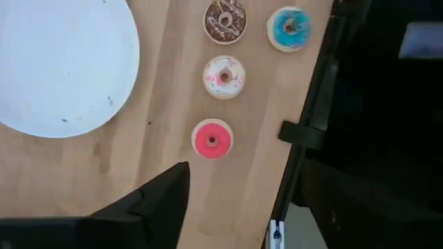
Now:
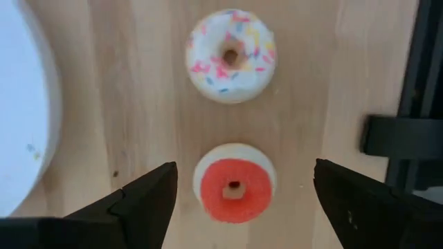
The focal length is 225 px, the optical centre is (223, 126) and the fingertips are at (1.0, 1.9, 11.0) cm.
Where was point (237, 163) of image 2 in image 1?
[217, 126]
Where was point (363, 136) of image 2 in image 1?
[280, 130]
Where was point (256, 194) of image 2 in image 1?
[222, 145]
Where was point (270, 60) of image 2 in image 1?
[241, 83]
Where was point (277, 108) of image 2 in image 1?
[241, 107]
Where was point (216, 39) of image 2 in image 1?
[220, 68]
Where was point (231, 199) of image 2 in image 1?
[209, 146]
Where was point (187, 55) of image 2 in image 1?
[205, 72]
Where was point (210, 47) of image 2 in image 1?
[216, 70]
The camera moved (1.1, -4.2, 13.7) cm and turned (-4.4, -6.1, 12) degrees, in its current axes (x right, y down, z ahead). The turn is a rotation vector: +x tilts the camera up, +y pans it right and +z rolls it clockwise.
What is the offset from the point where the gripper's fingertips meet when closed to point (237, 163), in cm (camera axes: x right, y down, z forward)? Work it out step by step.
Same point in image 1: (217, 126)
Lens distortion: small
With the camera's turn undone = (217, 126) rotated by (4.4, 6.1, -12) degrees = (239, 108)
Parallax in y = 108 - 163 = -55 px
Pixels from centre = 108 - 126 = -18 px
Depth = (focal length * move down - pixels from centre * move ahead) / parallax = (225 * (-4.2) - (-18) * 13.7) / (-55) = (-945 - (-246.6)) / (-55) = -698.4 / (-55) = 12.7 cm
Right of the camera = (x - centre x) * depth / focal length = (237 - 223) * 12.7 / 225 = 0.8 cm
Down from the camera = (y - centre y) * depth / focal length = (163 - 126) * 12.7 / 225 = 2.1 cm
From the fingertips = (right, down, depth) - fingertips = (0.8, 2.1, 12.7) - (1.0, 1.9, 11.0) = (-0.2, 0.2, 1.7) cm
Between the fingers? no
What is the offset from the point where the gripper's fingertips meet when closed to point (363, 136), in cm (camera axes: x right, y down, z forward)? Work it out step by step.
Same point in image 1: (280, 130)
Lens distortion: small
With the camera's turn undone = (280, 130) rotated by (4.4, 6.1, -12) degrees = (304, 98)
Parallax in x = 304 - 363 = -59 px
Pixels from centre = 304 - 223 = 81 px
Depth = (focal length * move right - pixels from centre * move ahead) / parallax = (225 * 1.1 - 81 * 13.7) / (-59) = (247.5 - 1109.7) / (-59) = -862.2 / (-59) = 14.6 cm
Right of the camera = (x - centre x) * depth / focal length = (363 - 223) * 14.6 / 225 = 9.1 cm
Down from the camera = (y - centre y) * depth / focal length = (136 - 126) * 14.6 / 225 = 0.6 cm
From the fingertips = (right, down, depth) - fingertips = (9.1, 0.6, 14.6) - (1.0, 1.9, 11.0) = (8.1, -1.3, 3.6) cm
Between the fingers? no
